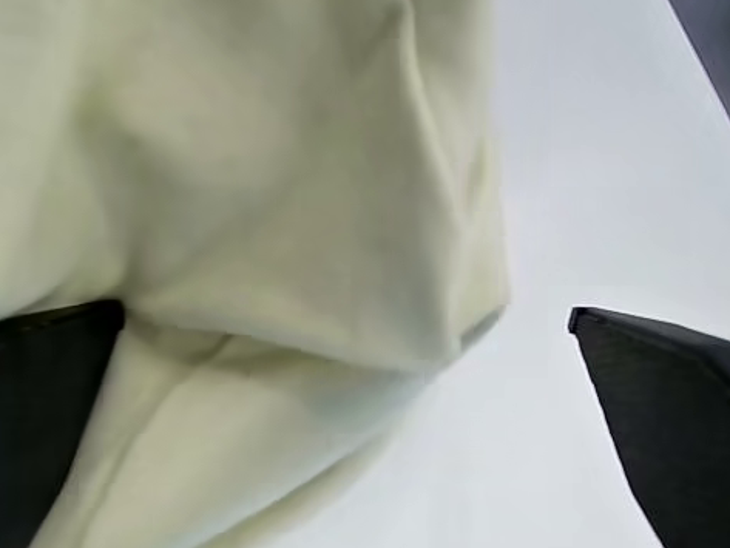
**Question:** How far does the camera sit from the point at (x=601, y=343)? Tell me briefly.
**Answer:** It's about 8.6 centimetres away.

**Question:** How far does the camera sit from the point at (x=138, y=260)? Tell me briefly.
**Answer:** It's about 8.4 centimetres away.

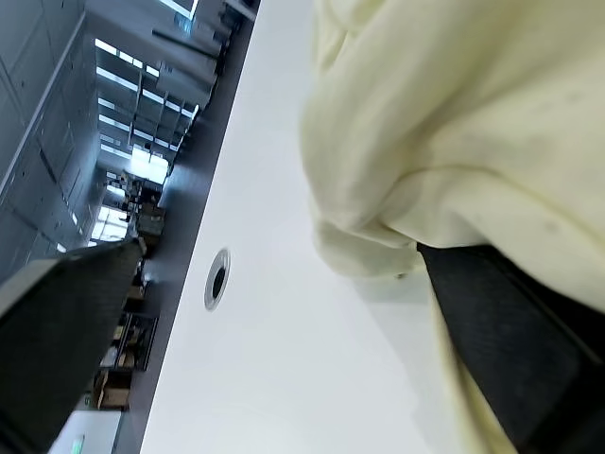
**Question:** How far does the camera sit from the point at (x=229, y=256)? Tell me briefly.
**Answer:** It's about 31.8 centimetres away.

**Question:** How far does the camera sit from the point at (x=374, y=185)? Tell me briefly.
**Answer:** It's about 6.6 centimetres away.

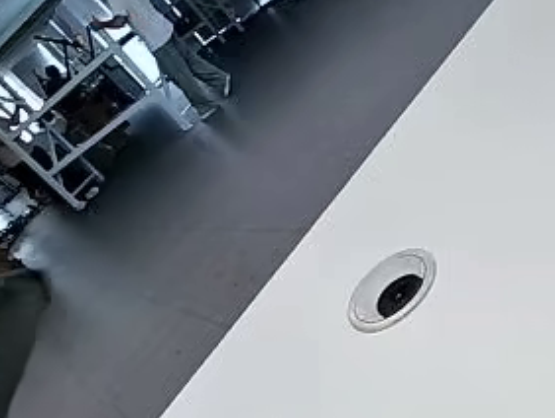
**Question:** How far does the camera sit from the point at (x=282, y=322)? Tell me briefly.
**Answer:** It's about 45.3 centimetres away.

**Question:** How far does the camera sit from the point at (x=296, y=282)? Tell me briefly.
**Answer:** It's about 49.2 centimetres away.

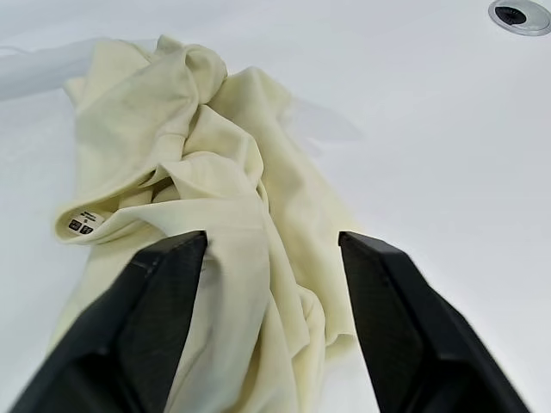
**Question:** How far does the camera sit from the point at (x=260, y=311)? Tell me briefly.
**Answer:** It's about 9.7 centimetres away.

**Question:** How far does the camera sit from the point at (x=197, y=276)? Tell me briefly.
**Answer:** It's about 8.9 centimetres away.

